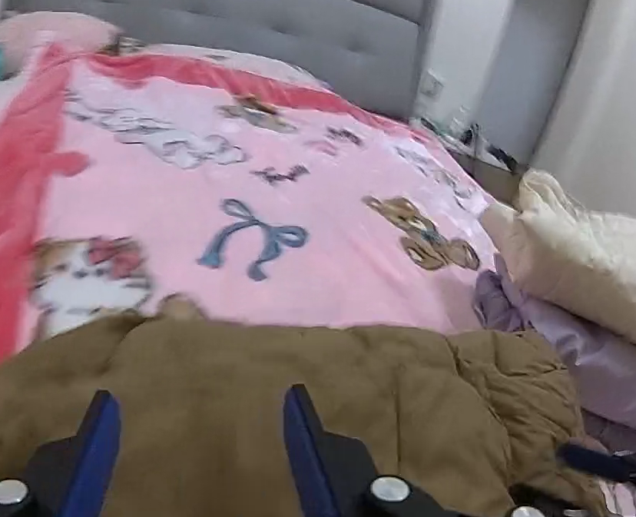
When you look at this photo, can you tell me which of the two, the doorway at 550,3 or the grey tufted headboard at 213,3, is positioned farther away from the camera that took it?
That's the doorway.
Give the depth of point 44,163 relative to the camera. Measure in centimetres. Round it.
Roughly 58 cm from the viewpoint.
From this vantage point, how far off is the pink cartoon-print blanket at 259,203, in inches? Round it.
It's roughly 27 in from the lens.
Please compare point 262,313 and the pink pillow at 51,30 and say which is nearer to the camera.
Point 262,313 is the nearer one.
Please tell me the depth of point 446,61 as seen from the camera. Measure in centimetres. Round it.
197 cm or so.
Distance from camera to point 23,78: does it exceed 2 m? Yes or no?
No
